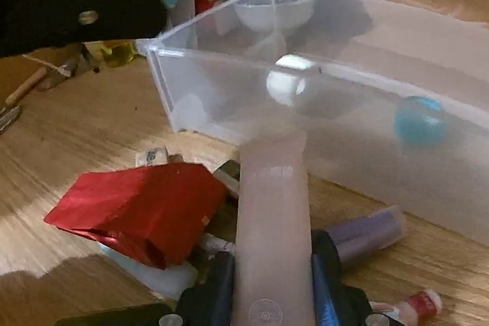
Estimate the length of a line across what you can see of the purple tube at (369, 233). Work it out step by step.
Real size: about 1.9 cm
Edge pixels: (361, 216), (378, 251)
Size in the image = sqrt((378 - 361)^2 + (251 - 216)^2) = 39 px
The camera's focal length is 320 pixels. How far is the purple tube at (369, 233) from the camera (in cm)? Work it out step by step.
Distance = focal length * real size / size in the image = 320 * 1.9 / 39 = 15.6 cm
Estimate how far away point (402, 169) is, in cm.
15.5
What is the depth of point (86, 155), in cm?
24.3
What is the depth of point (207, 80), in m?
0.187
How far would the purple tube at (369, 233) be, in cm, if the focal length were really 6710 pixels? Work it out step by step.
Distance = focal length * real size / size in the image = 6710 * 1.9 / 39 = 326.9 cm
